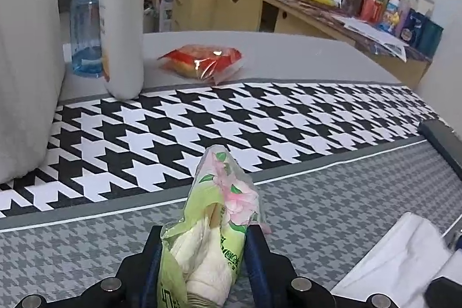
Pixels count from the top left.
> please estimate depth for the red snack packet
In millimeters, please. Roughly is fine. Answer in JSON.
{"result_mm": 259}
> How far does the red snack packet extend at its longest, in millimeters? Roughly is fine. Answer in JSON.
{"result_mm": 87}
